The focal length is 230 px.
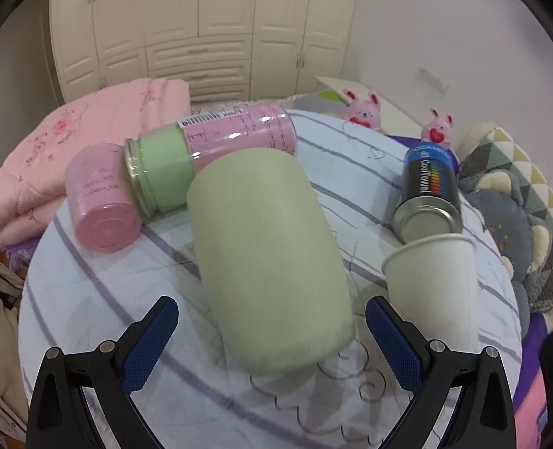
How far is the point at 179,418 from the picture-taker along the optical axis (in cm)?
8.5

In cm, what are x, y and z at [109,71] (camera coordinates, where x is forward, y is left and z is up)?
(104.7, 121.9, 115.9)

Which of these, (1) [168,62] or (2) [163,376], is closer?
(2) [163,376]

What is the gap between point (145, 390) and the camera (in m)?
0.09

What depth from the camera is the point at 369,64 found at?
127.6cm

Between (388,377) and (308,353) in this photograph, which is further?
(388,377)

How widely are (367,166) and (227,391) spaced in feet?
0.84

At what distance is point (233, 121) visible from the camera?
158 mm

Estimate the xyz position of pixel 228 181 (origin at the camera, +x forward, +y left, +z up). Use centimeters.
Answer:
(10.5, 2.3, 2.1)

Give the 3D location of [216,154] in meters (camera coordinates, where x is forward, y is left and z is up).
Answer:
(0.154, 0.043, 0.051)

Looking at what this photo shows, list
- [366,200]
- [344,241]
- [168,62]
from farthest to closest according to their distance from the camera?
[168,62]
[366,200]
[344,241]

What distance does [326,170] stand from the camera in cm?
22.9

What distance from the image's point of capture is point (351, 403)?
0.10 metres

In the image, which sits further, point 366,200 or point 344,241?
point 366,200

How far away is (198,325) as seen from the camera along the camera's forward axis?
0.12 m

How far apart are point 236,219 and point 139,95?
3.561ft

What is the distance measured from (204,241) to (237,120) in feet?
0.34

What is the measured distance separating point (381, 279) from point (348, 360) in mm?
67

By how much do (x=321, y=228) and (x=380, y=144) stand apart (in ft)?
0.81

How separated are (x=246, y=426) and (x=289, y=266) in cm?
9.8

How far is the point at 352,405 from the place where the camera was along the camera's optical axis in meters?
0.10

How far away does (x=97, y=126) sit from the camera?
0.58m

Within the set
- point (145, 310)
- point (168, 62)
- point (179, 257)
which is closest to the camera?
point (145, 310)
